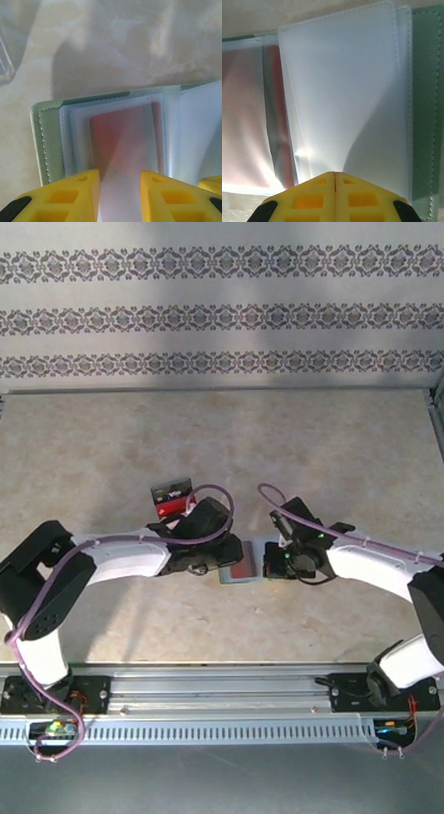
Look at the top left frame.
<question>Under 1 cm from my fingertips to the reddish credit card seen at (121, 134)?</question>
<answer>Nope</answer>
